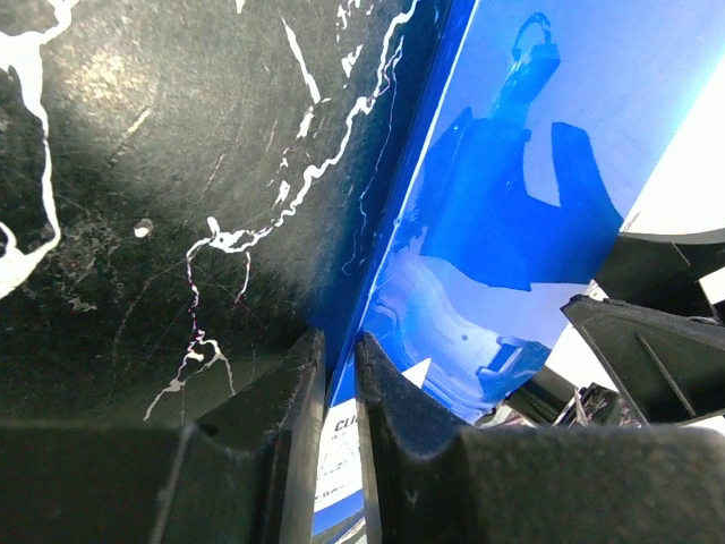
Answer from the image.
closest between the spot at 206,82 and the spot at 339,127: spot at 206,82
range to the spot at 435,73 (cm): 11.8
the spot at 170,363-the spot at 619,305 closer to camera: spot at 170,363
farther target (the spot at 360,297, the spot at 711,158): spot at 711,158
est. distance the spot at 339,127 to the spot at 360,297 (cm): 5.8
